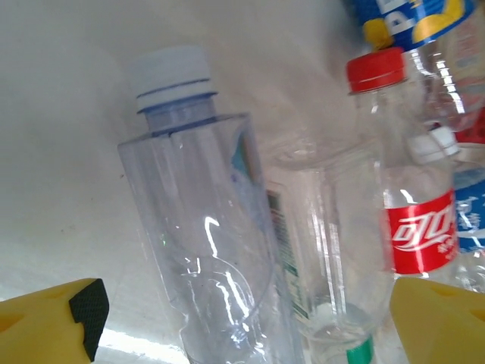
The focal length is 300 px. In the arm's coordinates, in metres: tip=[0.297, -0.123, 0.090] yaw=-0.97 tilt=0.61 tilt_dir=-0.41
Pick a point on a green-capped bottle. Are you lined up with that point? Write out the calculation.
Green-capped bottle: pixel (333, 288)
Spot straight below the gripper: (178, 234)
Offset right in the image ≈ 0.071 m
Offset up in the image ≈ -0.031 m
Image right, in the arm's axes = (cos(yaw), sin(yaw)) = (cos(-0.97), sin(-0.97)) = (0.565, -0.825)
Image up, in the arm's axes = (-sin(yaw), cos(yaw)) = (0.825, 0.565)
Move = offset right × image right + offset up × image up = 0.071 × (0.565, -0.825) + (-0.031) × (0.825, 0.565) = (0.015, -0.076) m
Goal = tip + move = (0.297, -0.123) + (0.015, -0.076) = (0.312, -0.199) m
Distance to move = √(0.015² + (-0.076)²) = 0.077 m
Lined up (within 0.02 m)? 0.077 ≥ 0.02, so no
